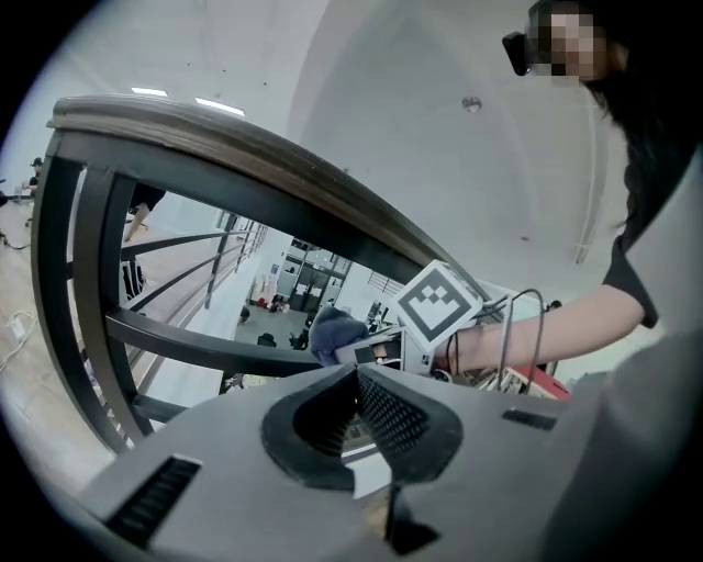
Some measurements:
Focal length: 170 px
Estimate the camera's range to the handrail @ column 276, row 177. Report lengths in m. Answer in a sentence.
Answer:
Looking through the camera, the handrail @ column 276, row 177 is about 0.132 metres away.
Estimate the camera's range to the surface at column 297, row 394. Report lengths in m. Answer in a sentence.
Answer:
Looking through the camera, the surface at column 297, row 394 is about 0.075 metres away.
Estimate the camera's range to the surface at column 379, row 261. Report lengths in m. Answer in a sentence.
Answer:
Looking through the camera, the surface at column 379, row 261 is about 0.232 metres away.
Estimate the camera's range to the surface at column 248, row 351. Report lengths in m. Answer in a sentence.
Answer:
Looking through the camera, the surface at column 248, row 351 is about 0.201 metres away.
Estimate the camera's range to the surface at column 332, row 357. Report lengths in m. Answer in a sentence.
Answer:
Looking through the camera, the surface at column 332, row 357 is about 0.226 metres away.
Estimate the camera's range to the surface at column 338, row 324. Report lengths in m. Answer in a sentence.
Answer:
Looking through the camera, the surface at column 338, row 324 is about 0.238 metres away.
